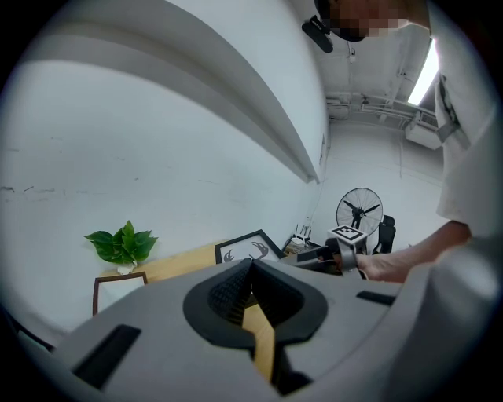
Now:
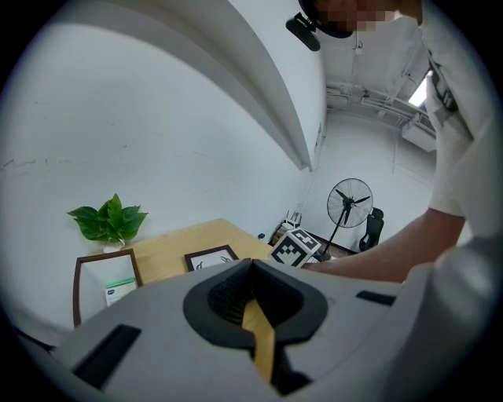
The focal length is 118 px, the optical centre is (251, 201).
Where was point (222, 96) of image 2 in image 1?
[223, 125]
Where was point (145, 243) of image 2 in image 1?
[156, 264]
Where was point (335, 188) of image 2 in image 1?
[343, 200]
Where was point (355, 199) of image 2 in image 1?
[364, 208]
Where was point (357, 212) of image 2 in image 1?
[367, 222]
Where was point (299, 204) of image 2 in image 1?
[308, 217]
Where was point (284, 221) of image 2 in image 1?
[293, 236]
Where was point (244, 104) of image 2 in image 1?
[245, 128]
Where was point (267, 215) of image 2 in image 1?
[275, 231]
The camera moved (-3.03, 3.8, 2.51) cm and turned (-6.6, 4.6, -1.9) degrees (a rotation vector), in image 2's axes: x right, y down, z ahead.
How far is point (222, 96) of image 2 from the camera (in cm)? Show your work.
Same point in image 1: (223, 125)
Lens distortion: too large to triangulate
Depth ≈ 38.5 cm
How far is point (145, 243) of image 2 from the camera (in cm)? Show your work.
Same point in image 1: (156, 264)
Lens distortion: too large to triangulate
Depth ≈ 30.5 cm
